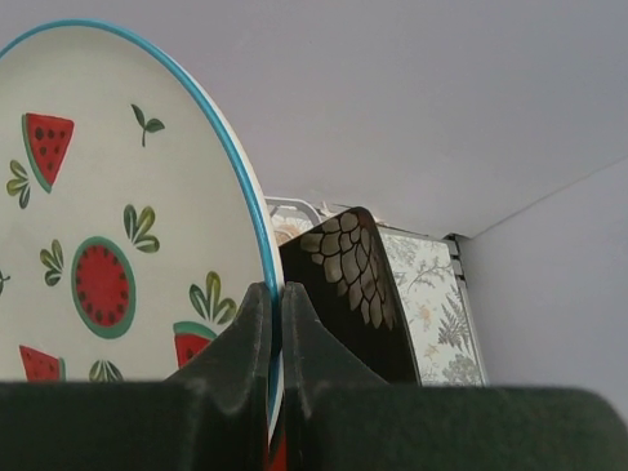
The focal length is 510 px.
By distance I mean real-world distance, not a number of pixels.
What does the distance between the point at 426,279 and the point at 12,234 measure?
0.508 meters

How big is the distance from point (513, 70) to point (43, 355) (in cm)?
40.2

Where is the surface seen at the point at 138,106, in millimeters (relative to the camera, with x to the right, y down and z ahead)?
(-61, -45, 172)

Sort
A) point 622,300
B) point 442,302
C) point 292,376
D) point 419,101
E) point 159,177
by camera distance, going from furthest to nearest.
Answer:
point 442,302 > point 622,300 > point 419,101 > point 159,177 > point 292,376

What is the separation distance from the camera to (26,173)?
0.689 ft

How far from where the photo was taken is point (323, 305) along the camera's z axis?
0.356m

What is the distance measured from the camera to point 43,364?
0.216 meters

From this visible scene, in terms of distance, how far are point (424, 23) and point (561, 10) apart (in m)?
0.099

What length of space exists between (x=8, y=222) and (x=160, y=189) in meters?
0.096

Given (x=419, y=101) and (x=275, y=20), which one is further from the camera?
(x=419, y=101)

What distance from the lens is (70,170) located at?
198 millimetres

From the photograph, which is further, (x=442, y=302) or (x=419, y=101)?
(x=442, y=302)

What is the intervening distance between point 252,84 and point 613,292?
1.466ft

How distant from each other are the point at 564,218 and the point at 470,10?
354mm

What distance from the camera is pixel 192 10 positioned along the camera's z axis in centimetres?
33.2

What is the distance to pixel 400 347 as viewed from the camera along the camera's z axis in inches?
11.60

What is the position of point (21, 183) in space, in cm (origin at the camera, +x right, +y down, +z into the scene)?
(-12.8, -2.3, 21.3)

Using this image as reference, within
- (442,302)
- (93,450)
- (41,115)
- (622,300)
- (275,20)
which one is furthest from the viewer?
(442,302)

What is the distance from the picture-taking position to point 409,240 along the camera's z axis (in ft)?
2.151

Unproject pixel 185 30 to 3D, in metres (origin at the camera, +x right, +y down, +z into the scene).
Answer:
(-0.090, -0.144, 0.347)

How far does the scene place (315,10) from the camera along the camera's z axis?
34.4 centimetres

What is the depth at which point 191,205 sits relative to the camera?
16.9 cm

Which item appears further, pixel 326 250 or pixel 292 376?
pixel 326 250
